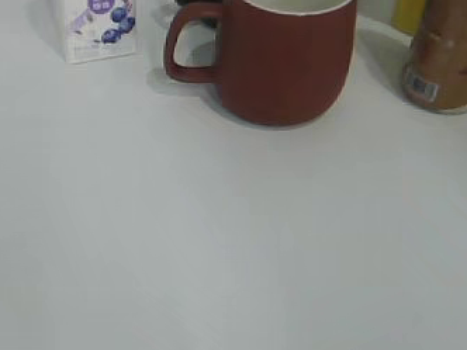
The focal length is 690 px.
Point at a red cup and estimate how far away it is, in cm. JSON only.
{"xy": [287, 14], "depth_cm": 39.0}
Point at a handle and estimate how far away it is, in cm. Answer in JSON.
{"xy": [199, 10], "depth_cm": 44.0}
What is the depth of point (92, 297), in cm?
36.5
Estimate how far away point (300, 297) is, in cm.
36.3
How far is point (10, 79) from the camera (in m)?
0.503
